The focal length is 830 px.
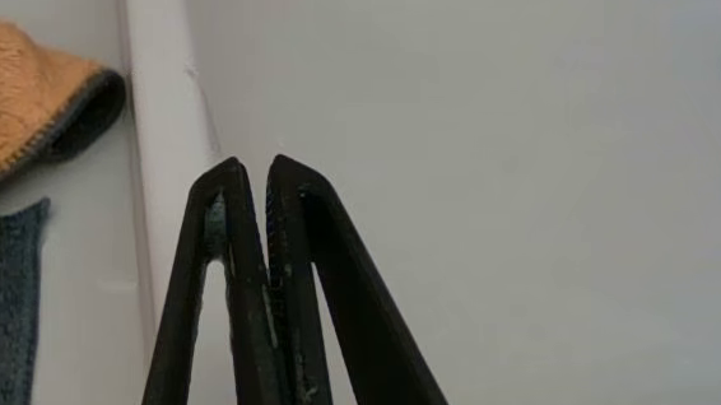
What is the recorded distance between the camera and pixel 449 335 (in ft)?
0.891

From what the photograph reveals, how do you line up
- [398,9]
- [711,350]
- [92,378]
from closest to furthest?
[92,378]
[711,350]
[398,9]

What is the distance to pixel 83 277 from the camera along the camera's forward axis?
22.0 centimetres

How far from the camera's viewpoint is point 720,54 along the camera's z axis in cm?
40.2

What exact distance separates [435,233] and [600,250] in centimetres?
5.6

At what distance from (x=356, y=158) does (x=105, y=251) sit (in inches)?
4.84

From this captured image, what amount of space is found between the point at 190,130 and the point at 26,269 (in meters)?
0.068

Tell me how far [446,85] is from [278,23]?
7.7cm

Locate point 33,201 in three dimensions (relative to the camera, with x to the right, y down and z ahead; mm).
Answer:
(-96, 0, 232)

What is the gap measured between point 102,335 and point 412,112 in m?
0.179

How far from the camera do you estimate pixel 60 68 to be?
24.1cm

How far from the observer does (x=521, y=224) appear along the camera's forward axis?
311 mm

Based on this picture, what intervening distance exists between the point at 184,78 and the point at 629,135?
0.213 metres

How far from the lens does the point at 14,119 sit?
0.225m

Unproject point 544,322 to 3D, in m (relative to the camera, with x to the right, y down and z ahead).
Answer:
(0.057, 0.039, 0.282)

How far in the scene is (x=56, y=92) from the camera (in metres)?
0.233

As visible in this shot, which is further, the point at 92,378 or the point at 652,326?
the point at 652,326

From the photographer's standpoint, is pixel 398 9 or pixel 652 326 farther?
pixel 398 9

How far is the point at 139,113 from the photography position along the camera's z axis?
194 millimetres

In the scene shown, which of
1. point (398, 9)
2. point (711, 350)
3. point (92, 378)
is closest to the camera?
point (92, 378)

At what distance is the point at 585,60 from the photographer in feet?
1.279

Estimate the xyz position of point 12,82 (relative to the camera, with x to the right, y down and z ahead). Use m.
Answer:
(-0.101, -0.035, 0.227)
